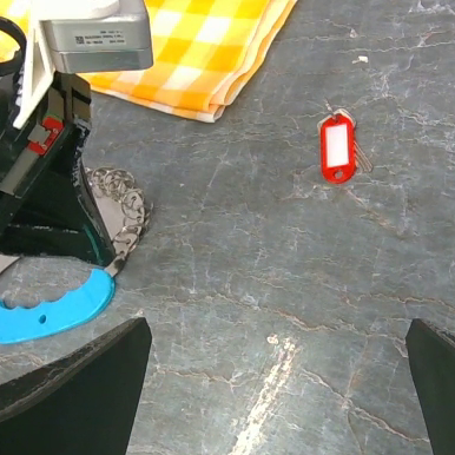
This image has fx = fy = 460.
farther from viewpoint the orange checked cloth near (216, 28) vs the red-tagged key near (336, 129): The orange checked cloth
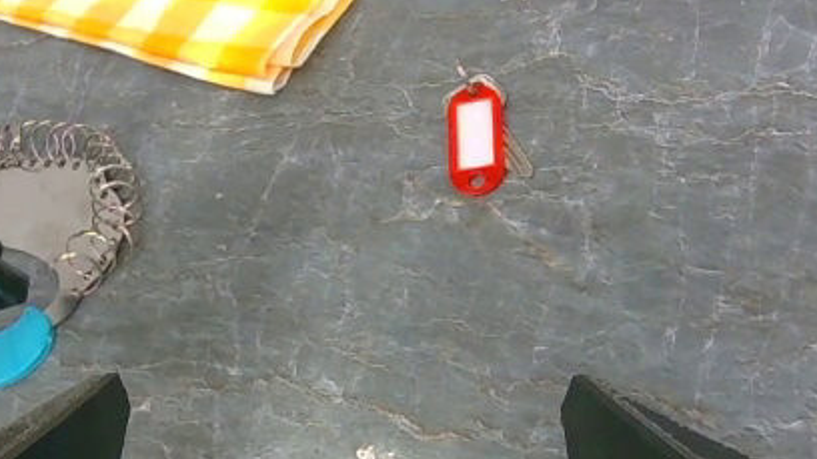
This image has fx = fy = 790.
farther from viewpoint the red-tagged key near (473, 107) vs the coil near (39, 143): The coil
